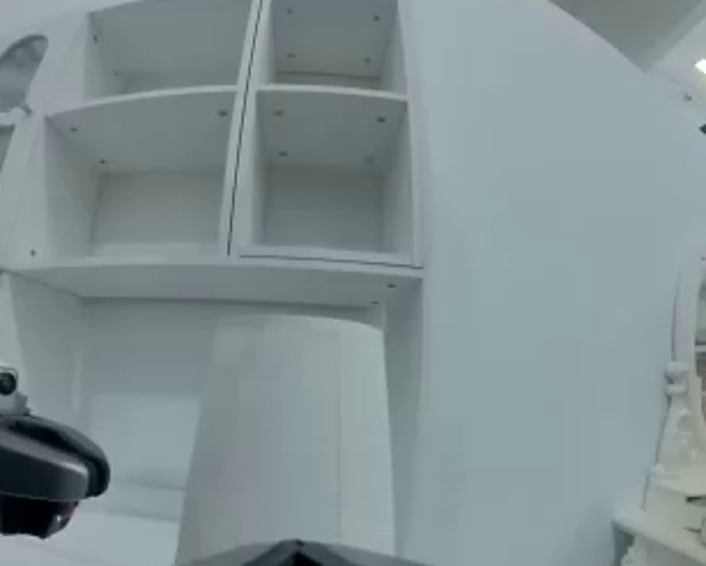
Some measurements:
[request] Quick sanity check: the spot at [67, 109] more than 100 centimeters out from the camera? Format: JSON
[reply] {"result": false}
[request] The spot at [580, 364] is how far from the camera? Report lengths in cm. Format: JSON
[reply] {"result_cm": 79.3}
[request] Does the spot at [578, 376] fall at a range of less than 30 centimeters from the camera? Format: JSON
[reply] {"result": false}
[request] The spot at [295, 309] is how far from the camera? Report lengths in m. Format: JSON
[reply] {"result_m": 0.708}
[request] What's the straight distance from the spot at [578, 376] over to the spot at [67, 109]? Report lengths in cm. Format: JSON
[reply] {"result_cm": 123.5}
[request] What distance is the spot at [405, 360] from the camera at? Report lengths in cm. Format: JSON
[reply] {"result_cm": 55.6}
